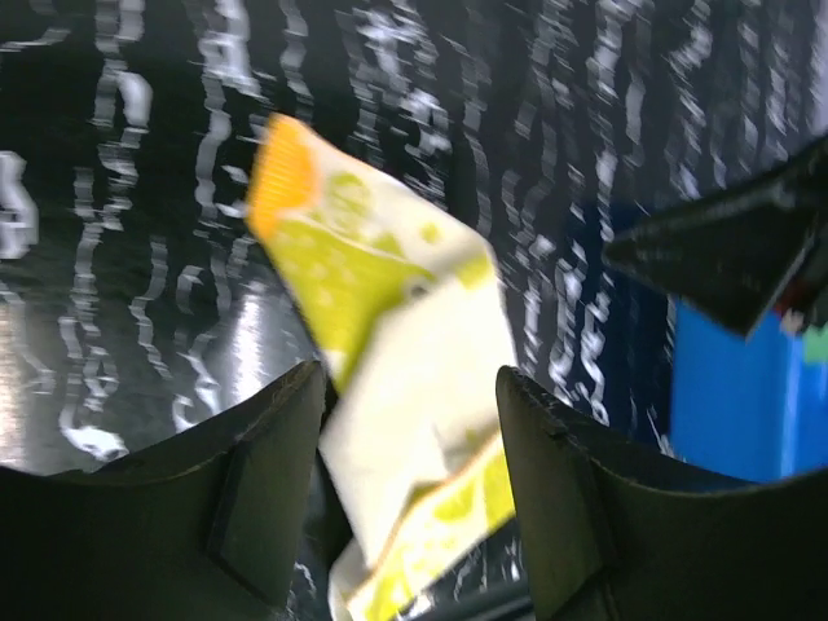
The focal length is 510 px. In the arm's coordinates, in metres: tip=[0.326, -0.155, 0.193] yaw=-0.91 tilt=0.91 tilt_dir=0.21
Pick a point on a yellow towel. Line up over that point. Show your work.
Yellow towel: pixel (392, 281)
Spot straight below the gripper: (262, 325)
Error right in the picture: about 0.083 m
Error up in the picture: about 0.028 m
Picture right, in the arm's axes = (cos(yaw), sin(yaw)) = (cos(-0.91), sin(-0.91)) = (0.614, -0.790)
Picture up, in the arm's axes = (-sin(yaw), cos(yaw)) = (0.790, 0.614)
Move = error right * picture right + error up * picture up = 0.083 * (0.614, -0.790) + 0.028 * (0.790, 0.614) = (0.073, -0.048) m
Target = tip + move = (0.326, -0.155) + (0.073, -0.048) = (0.399, -0.203) m
Length of the move = sqrt(0.073^2 + (-0.048)^2) = 0.087 m
Lined up before the move (within 0.02 m)? 0.087 >= 0.02, so no
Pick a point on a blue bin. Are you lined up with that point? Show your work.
Blue bin: pixel (748, 419)
Spot straight below the gripper: (262, 325)
Error right in the picture: about 0.389 m
Error up in the picture: about -0.088 m
Picture right, in the arm's axes = (cos(yaw), sin(yaw)) = (cos(-0.91), sin(-0.91)) = (0.614, -0.790)
Picture up, in the arm's axes = (-sin(yaw), cos(yaw)) = (0.790, 0.614)
Move = error right * picture right + error up * picture up = 0.389 * (0.614, -0.790) + (-0.088) * (0.790, 0.614) = (0.169, -0.361) m
Target = tip + move = (0.326, -0.155) + (0.169, -0.361) = (0.495, -0.516) m
Length of the move = sqrt(0.169^2 + (-0.361)^2) = 0.399 m
Lined up (within 0.02 m)? 0.399 >= 0.02, so no
